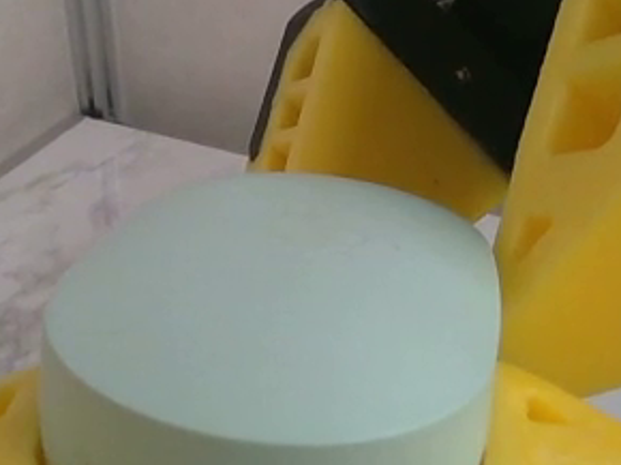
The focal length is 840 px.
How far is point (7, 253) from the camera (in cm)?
67.2
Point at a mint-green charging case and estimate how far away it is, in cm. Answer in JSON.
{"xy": [273, 401], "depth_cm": 5.7}
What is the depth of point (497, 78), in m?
0.179
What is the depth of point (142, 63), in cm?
90.2
